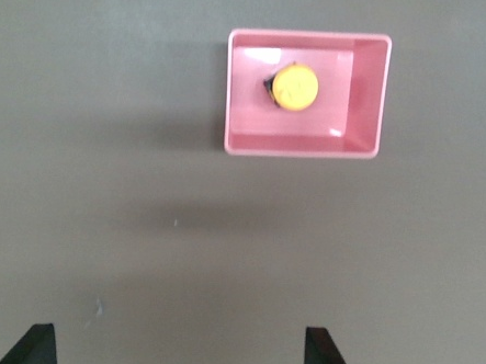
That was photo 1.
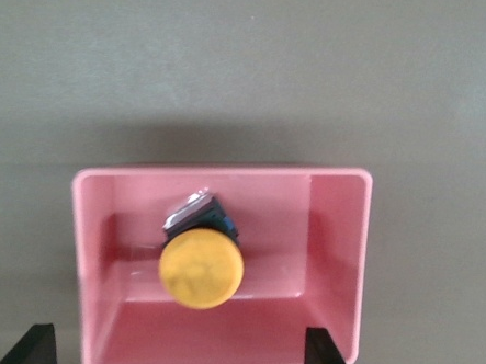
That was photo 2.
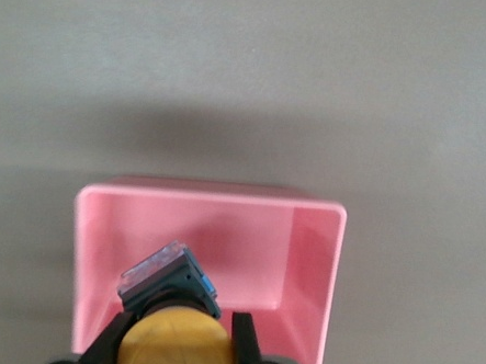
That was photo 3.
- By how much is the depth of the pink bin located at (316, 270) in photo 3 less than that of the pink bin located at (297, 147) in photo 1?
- 149 millimeters
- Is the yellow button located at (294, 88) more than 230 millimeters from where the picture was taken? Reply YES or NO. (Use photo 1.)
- YES
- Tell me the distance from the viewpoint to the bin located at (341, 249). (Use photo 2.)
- 247 millimeters
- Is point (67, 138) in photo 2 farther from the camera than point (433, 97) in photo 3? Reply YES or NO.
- NO
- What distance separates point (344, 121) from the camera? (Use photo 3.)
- 298 millimeters
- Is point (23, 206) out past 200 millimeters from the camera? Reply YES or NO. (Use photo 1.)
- YES
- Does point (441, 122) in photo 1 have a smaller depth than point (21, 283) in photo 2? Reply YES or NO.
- NO
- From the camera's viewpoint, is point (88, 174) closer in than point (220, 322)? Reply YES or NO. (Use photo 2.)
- YES
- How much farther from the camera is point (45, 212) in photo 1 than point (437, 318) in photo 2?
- 136 millimeters
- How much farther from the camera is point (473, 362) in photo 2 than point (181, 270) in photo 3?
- 156 millimeters
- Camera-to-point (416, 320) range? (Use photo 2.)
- 318 millimeters
